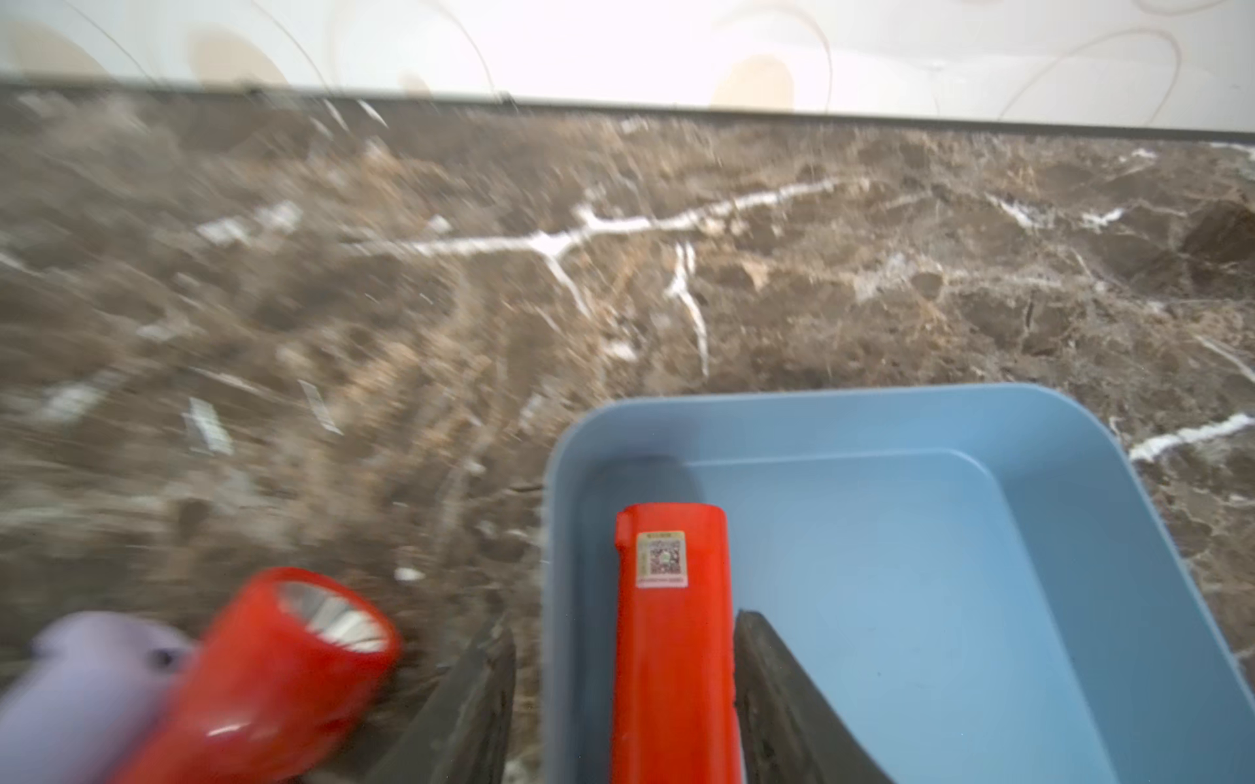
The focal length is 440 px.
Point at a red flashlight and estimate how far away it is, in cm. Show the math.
Position in the image: (298, 654)
Edge pixels: (192, 662), (331, 750)
Size in pixels = √((331 − 192)² + (750 − 662)²) = 165 px
Actual size ≈ 4.1 cm
Depth = focal length × actual size / size in pixels = 440 × 4.1 / 165 = 10.9 cm
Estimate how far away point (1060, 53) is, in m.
0.273
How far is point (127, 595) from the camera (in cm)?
15.2
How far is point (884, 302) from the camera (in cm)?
21.5
